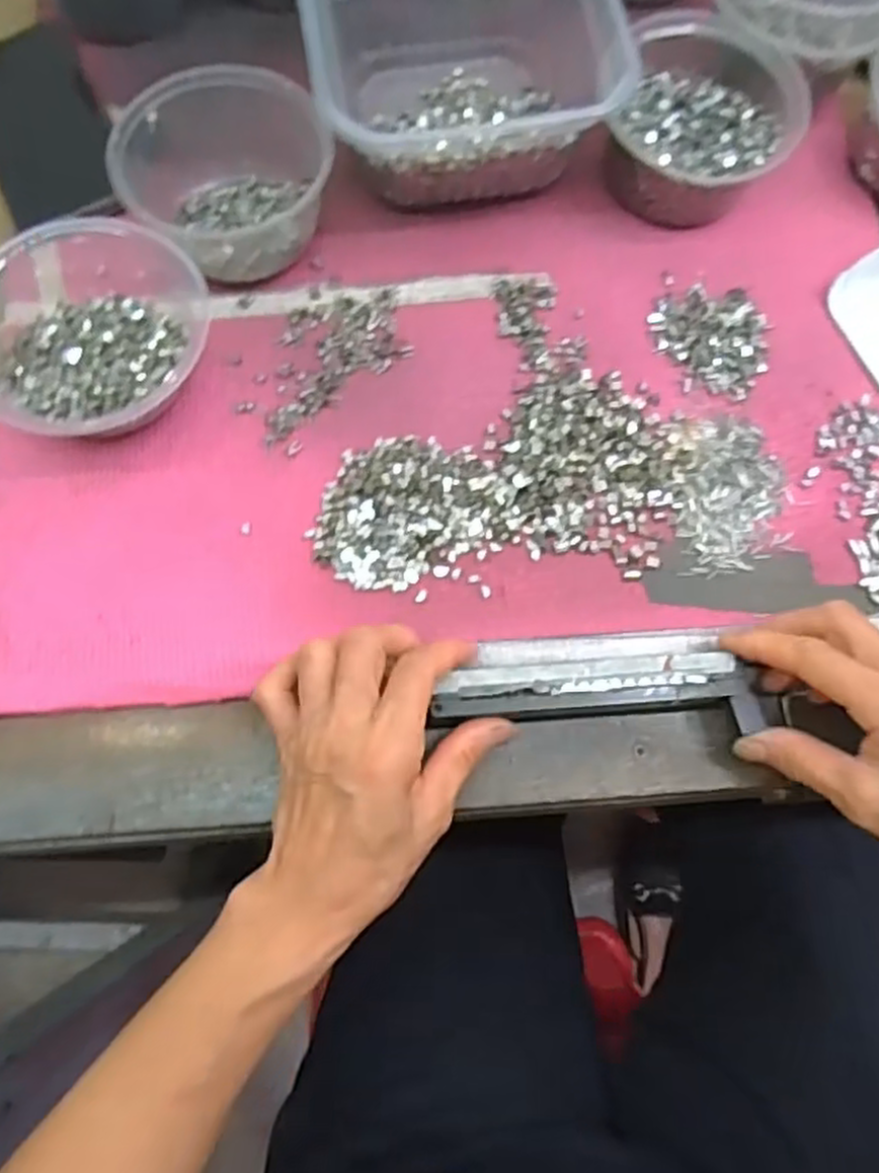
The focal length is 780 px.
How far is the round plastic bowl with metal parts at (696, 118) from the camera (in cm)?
46.3
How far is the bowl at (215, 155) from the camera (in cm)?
44.1
